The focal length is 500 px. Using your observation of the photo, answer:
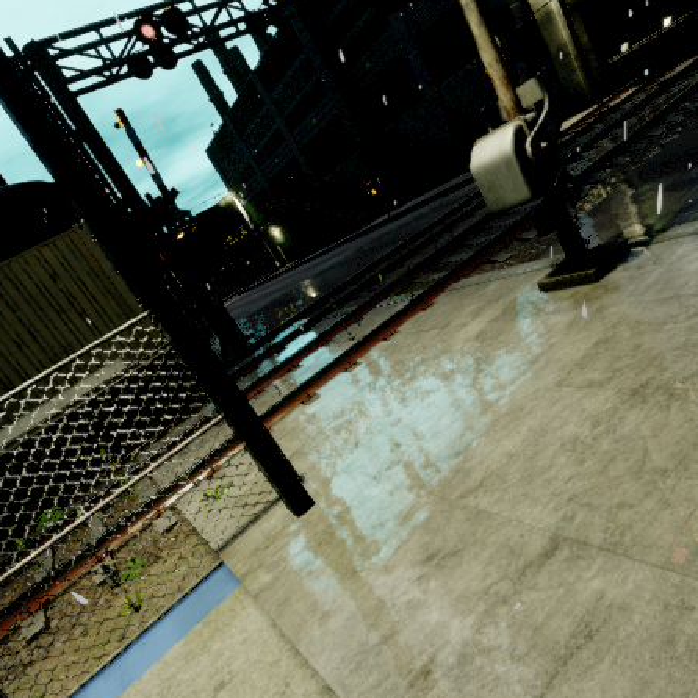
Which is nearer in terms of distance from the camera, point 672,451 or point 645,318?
point 672,451

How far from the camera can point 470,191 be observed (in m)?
22.7

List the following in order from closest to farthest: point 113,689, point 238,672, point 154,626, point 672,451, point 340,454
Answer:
point 672,451
point 238,672
point 113,689
point 154,626
point 340,454

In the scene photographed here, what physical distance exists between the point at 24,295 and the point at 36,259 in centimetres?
69

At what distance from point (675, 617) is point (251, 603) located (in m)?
2.66

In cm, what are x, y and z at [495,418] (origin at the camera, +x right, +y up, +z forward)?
(111, -54, 378)

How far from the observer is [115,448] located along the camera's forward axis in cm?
1114

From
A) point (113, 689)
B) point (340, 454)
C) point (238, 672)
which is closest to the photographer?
point (238, 672)

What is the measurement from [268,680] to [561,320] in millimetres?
3811

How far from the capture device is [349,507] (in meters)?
3.74

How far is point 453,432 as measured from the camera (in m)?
3.92

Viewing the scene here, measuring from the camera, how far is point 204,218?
7389cm

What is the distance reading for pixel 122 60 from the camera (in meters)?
12.9

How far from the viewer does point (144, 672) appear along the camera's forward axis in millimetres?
3423

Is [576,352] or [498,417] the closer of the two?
[498,417]

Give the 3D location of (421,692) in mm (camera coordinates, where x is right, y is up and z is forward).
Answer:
(313, -1480, 2087)

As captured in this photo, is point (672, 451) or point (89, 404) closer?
point (672, 451)

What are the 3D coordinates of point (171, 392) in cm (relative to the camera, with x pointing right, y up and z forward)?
(-356, -89, 999)

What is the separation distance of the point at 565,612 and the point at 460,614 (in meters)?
0.49

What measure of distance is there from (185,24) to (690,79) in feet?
47.5

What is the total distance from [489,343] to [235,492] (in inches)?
121

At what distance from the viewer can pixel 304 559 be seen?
11.3ft

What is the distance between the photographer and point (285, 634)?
2856 millimetres
